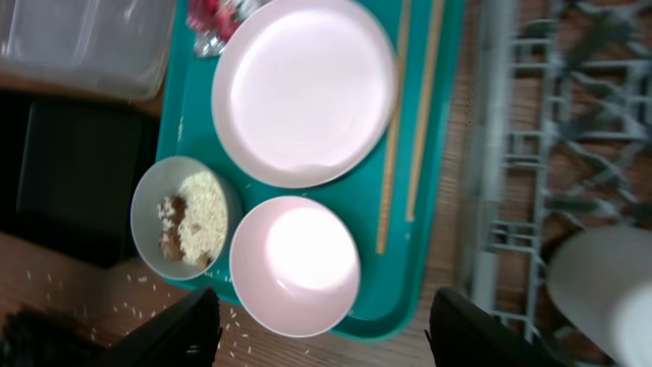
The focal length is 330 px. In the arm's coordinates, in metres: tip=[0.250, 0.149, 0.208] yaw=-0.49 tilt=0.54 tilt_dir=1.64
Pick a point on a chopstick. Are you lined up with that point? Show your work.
Chopstick: pixel (411, 209)
Going straight down, the gripper lands at: (396, 225)
Offset right in the image ≈ 0.013 m
Offset up in the image ≈ 0.015 m
Image right, in the arm's axes = (cos(yaw), sin(yaw)) = (cos(-0.49), sin(-0.49)) = (0.882, -0.471)
Image up, in the arm's axes = (-sin(yaw), cos(yaw)) = (0.471, 0.882)
Move = offset right * image right + offset up * image up = 0.013 * (0.882, -0.471) + 0.015 * (0.471, 0.882) = (0.019, 0.007) m
Goal = tip + move = (0.250, 0.149) + (0.019, 0.007) = (0.269, 0.156) m
Distance to move = sqrt(0.019^2 + 0.007^2) = 0.02025 m
Lined up (within 0.02 m)? 0.02025 >= 0.02, so no
